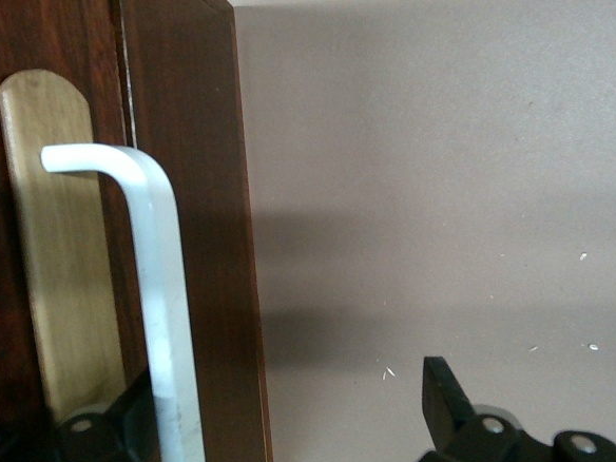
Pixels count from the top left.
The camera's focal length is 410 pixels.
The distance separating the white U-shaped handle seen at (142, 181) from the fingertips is 10.1 centimetres.
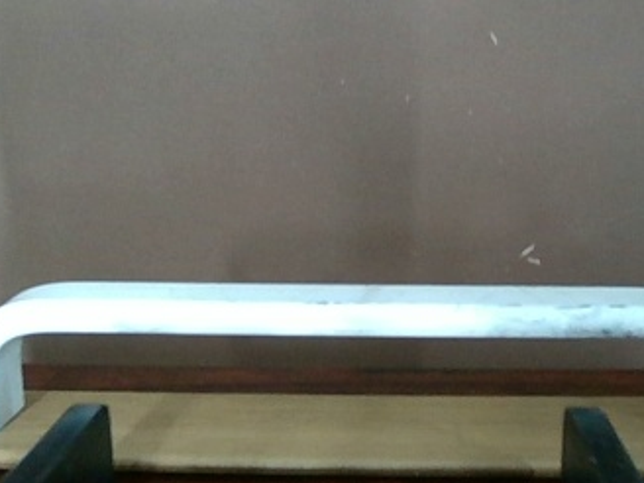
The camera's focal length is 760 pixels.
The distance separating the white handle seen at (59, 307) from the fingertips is 7.6 centimetres.
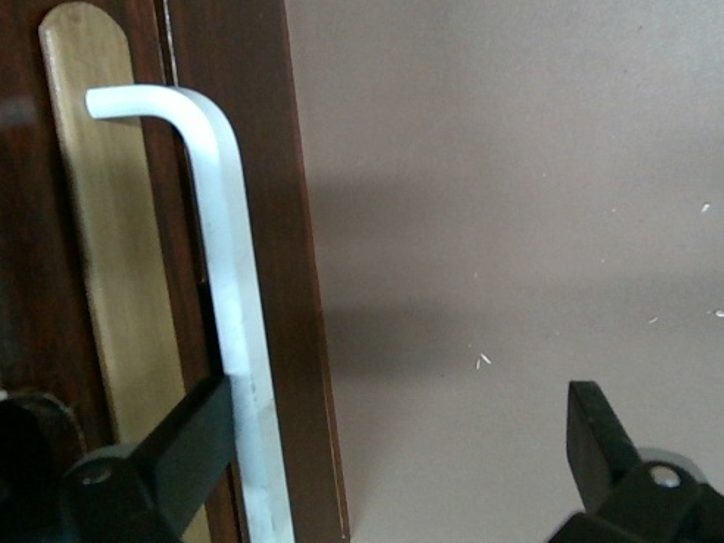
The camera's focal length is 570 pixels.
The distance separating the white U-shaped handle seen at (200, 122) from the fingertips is 9.6 centimetres.
